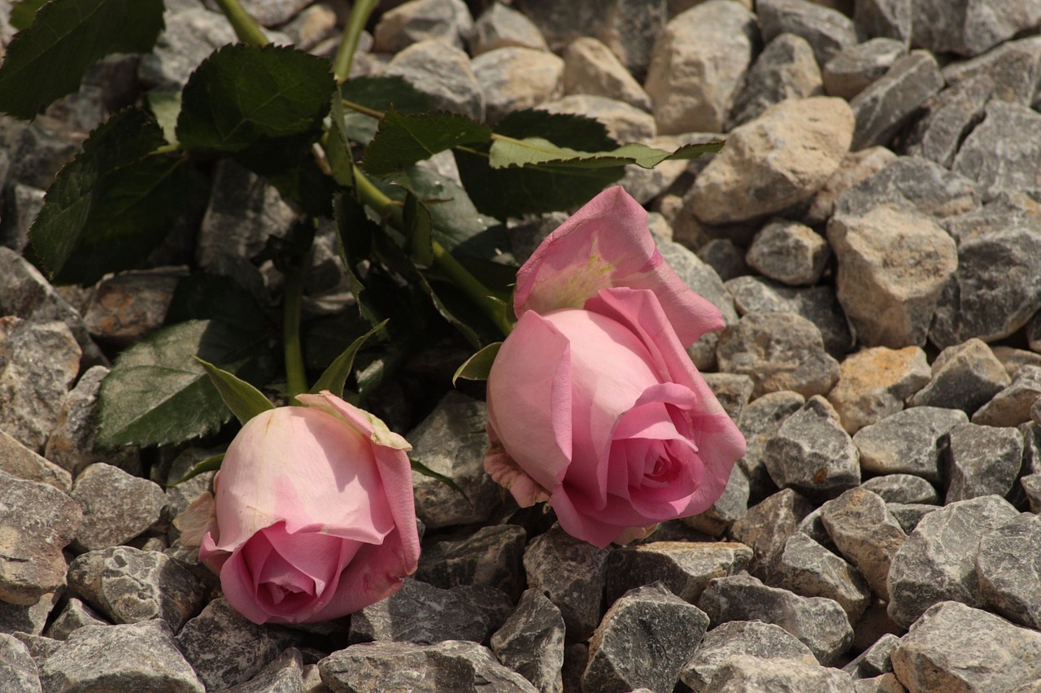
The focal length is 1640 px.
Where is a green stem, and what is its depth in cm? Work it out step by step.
Location: (439, 255)
Endpoints: (354, 174), (512, 328)
Span in pixels = sqrt((512 - 354)**2 + (328 - 174)**2) = 221 px
Physical span ~ 4.5 cm
Distance from the camera = focal length * physical span / span in pixels = 1640 * 4.5 / 221 = 33.4 cm
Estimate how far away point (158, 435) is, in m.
0.325
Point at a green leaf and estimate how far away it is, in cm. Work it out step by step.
Location: (175, 383)
Endpoints: (98, 431), (264, 339)
Span in pixels = sqrt((264 - 98)**2 + (431 - 339)**2) = 190 px
Physical span ~ 3.9 cm
Distance from the camera = focal length * physical span / span in pixels = 1640 * 3.9 / 190 = 33.7 cm
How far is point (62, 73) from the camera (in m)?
0.342
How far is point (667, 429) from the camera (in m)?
0.279
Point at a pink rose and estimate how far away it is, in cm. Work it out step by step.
Location: (606, 384)
Endpoints: (590, 203), (621, 540)
Span in pixels = sqrt((621 - 590)**2 + (540 - 203)**2) = 338 px
Physical span ~ 6.0 cm
Distance from the camera = focal length * physical span / span in pixels = 1640 * 6.0 / 338 = 29.1 cm
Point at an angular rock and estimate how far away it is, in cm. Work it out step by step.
Location: (773, 160)
Endpoints: (696, 212), (848, 111)
Span in pixels = sqrt((848 - 696)**2 + (212 - 111)**2) = 182 px
Physical span ~ 4.4 cm
Distance from the camera = focal length * physical span / span in pixels = 1640 * 4.4 / 182 = 39.6 cm
